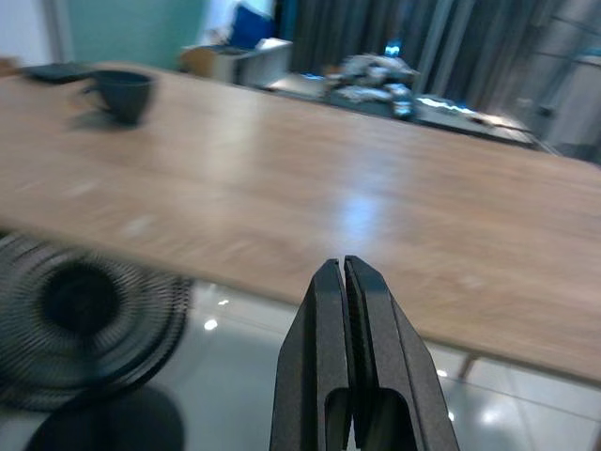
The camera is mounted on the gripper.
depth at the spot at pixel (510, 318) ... 302 millimetres.
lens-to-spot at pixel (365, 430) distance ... 71 millimetres.
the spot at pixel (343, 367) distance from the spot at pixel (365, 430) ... 13 millimetres.
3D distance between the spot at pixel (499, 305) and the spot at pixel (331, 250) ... 148 millimetres.
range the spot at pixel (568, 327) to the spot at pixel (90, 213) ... 415 millimetres.
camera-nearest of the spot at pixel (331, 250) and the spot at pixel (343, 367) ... The spot at pixel (343, 367).
